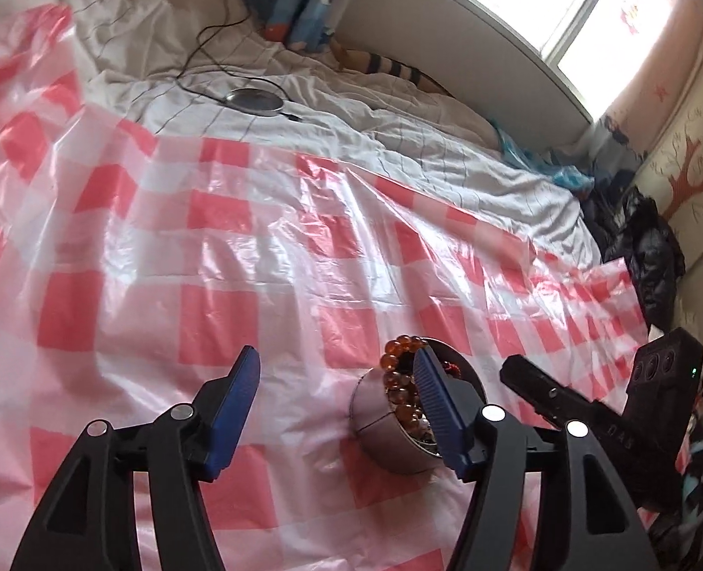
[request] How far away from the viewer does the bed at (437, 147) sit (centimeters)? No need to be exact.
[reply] 62 centimetres
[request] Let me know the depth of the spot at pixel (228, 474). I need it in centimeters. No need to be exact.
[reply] 15 centimetres
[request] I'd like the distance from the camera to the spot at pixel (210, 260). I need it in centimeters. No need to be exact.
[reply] 21 centimetres
